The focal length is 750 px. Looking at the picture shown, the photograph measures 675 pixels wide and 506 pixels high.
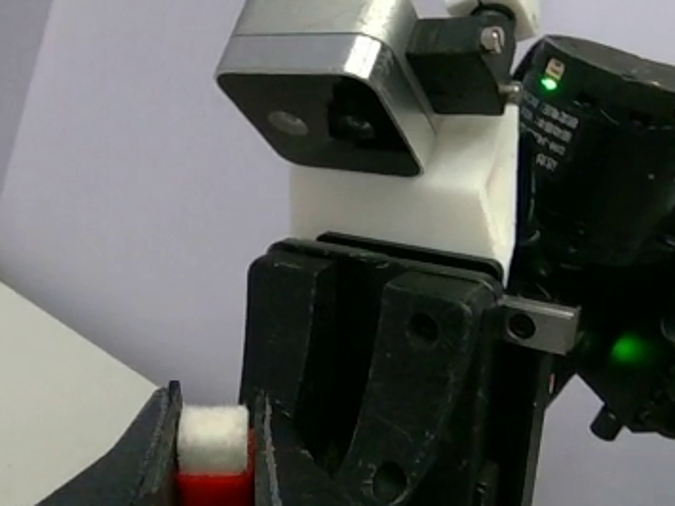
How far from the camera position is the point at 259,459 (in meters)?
0.106

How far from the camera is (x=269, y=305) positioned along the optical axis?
0.588 feet

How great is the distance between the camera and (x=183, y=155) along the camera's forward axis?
2.712 ft

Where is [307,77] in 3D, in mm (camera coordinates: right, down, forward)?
(-7, -36, 158)

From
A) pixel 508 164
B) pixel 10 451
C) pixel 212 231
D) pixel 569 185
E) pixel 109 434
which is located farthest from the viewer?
pixel 212 231

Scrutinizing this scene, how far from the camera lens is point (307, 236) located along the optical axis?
0.663 ft

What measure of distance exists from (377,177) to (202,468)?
0.093m

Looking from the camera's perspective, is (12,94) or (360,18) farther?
(12,94)

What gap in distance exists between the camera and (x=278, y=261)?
18.0 cm

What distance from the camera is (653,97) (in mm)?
211

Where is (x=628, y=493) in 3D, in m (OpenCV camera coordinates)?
(0.289, 0.241, 0.754)

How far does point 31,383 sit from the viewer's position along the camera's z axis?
749 millimetres

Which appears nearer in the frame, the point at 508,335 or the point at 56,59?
the point at 508,335

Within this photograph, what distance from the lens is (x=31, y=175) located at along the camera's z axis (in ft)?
2.928

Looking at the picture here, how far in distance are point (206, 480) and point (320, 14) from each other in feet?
0.330

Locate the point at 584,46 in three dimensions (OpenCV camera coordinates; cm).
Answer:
(7.0, -5.9, 22.9)

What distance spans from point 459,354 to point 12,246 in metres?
0.888

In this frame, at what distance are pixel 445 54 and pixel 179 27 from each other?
69.7 cm

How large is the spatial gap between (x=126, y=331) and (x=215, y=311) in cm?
13.1

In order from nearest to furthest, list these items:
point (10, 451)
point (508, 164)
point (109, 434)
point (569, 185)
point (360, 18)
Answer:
point (360, 18) < point (508, 164) < point (569, 185) < point (10, 451) < point (109, 434)

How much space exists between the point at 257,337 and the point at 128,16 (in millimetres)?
722

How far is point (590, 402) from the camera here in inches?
29.42
